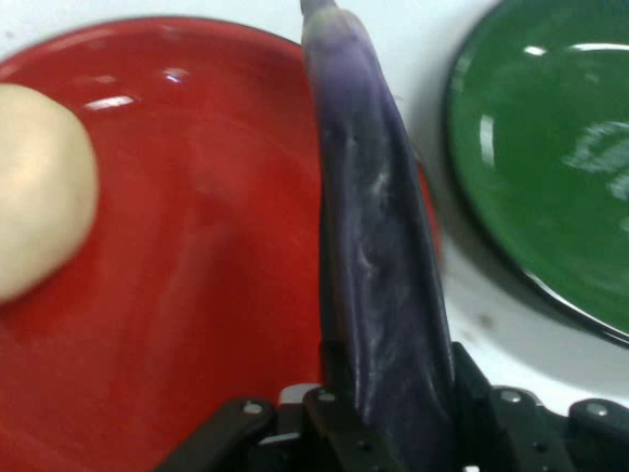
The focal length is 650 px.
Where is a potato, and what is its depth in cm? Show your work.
Location: (7, 189)
Endpoints: (17, 86), (17, 296)
Size in pixels = 296 - 86 = 210 px
Actual size ≈ 8.4 cm
Distance = focal length * actual size / size in pixels = 650 * 8.4 / 210 = 26.0 cm
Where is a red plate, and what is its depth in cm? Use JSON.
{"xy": [186, 324], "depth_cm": 29.2}
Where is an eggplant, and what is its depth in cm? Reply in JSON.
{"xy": [380, 271], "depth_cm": 16.7}
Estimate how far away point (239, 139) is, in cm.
32.7
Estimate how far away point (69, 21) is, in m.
0.354
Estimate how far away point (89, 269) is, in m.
0.301
